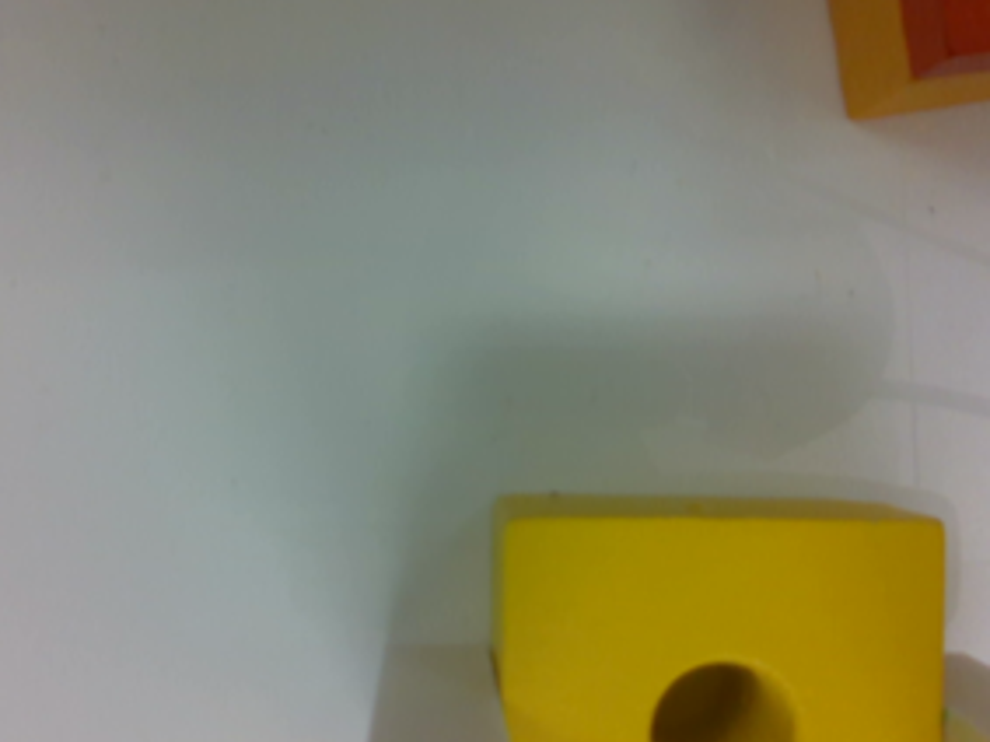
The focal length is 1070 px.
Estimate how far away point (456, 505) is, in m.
0.150
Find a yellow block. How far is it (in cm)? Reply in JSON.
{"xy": [704, 656], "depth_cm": 12.2}
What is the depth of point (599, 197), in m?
0.150
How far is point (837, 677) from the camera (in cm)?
12.2
